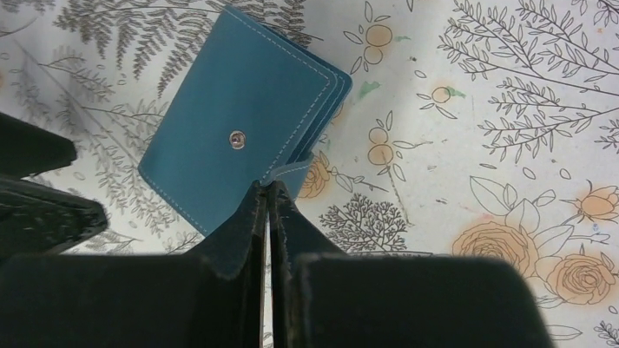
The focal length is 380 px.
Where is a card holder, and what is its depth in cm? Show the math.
Position in the image: (260, 95)
Opposite edges: (193, 224), (291, 42)
Span in the image = sqrt((291 - 193)**2 + (224 - 42)**2) = 207 px
True span ~ 10.4 cm
Depth = focal length * true span / span in the image = 380 * 10.4 / 207 = 19.1 cm
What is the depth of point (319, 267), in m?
0.033
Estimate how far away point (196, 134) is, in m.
0.193
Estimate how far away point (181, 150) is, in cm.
19.7
